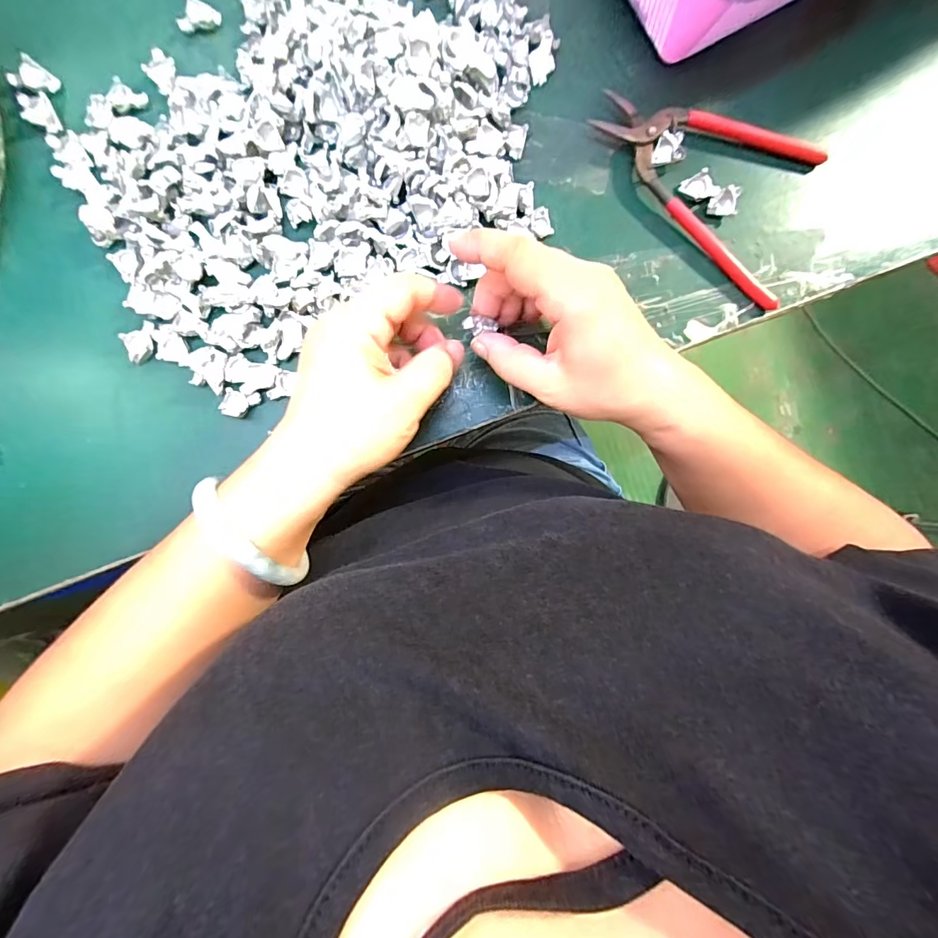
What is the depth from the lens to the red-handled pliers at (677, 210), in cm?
27.8
